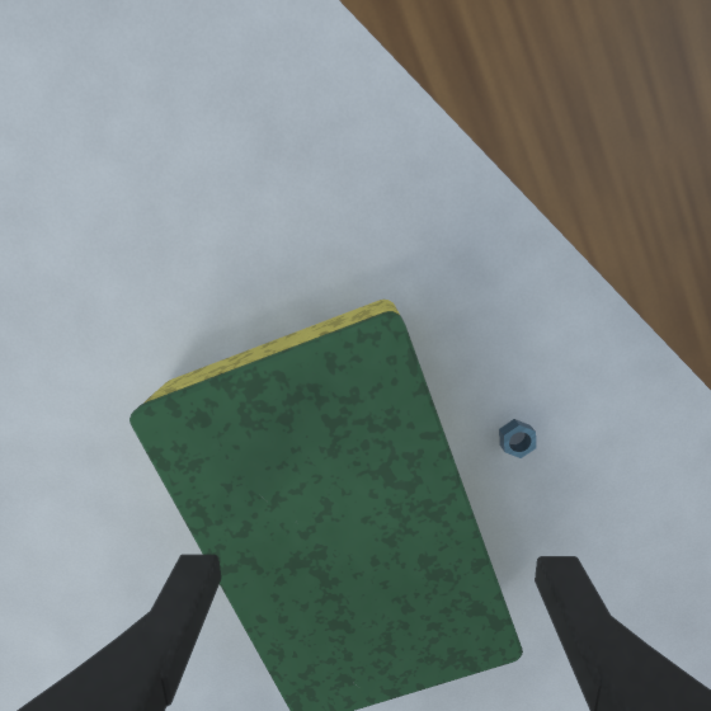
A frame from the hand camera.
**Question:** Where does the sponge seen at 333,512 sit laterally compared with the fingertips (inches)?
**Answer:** 0.4 left

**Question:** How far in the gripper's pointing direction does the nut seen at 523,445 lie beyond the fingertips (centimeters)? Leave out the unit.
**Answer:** 4.1

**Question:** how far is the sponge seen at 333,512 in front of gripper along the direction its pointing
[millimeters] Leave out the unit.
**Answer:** 15

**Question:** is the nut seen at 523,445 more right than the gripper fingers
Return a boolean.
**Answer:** true

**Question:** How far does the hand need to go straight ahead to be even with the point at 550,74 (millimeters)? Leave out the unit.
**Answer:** 48

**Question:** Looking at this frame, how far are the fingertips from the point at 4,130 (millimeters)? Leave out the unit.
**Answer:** 144

